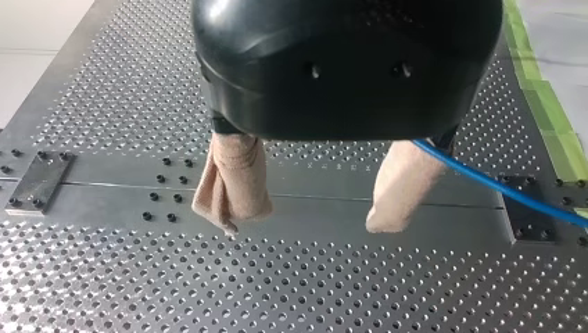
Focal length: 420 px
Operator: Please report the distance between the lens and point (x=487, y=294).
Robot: Roughly 47.0cm.
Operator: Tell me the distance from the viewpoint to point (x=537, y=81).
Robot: Roughly 70.9cm.
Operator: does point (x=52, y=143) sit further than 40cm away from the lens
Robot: Yes.
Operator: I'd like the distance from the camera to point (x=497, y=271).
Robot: Roughly 48.8cm.
